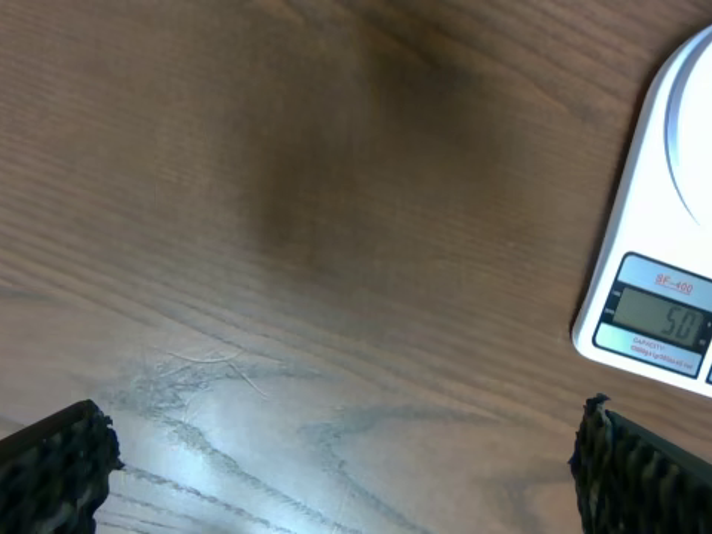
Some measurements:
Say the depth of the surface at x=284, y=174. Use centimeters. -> 26.0 centimeters
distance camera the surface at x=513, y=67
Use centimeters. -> 27.8 centimeters
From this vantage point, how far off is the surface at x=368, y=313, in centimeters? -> 26.5 centimeters
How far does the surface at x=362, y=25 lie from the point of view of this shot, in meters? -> 0.267 meters
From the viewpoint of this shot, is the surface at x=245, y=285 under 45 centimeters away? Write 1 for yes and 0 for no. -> 1
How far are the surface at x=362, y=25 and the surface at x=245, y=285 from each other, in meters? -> 0.157 meters
